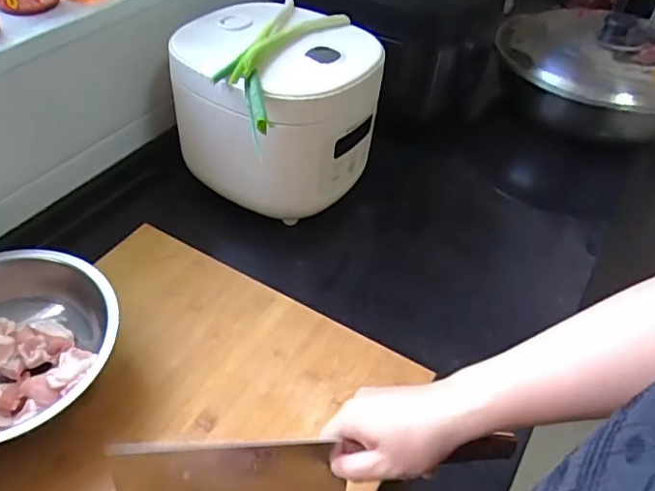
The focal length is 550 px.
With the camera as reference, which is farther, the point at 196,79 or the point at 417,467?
the point at 196,79

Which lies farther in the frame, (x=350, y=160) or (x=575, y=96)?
(x=575, y=96)

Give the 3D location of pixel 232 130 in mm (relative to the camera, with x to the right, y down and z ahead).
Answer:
(-107, -129, 605)

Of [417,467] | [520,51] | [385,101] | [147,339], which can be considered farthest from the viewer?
[520,51]

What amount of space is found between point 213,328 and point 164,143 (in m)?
0.326

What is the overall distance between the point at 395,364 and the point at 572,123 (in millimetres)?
529

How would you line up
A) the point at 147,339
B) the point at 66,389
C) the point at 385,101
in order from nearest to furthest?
the point at 66,389
the point at 147,339
the point at 385,101

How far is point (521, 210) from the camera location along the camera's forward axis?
90.6 cm

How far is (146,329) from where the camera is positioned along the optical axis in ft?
1.826

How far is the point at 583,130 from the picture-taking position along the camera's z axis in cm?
86.6

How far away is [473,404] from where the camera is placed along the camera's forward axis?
1.196ft

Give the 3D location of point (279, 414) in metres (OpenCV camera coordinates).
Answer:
(-0.045, 0.155, 0.501)

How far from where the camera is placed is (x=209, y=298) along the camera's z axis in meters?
0.586

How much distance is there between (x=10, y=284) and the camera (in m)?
0.519

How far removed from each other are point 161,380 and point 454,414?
284mm

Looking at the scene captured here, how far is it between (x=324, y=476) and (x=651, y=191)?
717 mm

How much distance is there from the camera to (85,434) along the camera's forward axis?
0.470 metres

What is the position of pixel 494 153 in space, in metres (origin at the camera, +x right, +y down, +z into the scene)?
(0.255, -0.142, 0.873)

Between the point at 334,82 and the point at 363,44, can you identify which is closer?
the point at 334,82

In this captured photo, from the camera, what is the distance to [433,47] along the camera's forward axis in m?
0.722

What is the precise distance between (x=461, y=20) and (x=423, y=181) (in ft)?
0.772

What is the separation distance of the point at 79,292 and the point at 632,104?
74.5cm

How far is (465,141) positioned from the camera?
848 mm
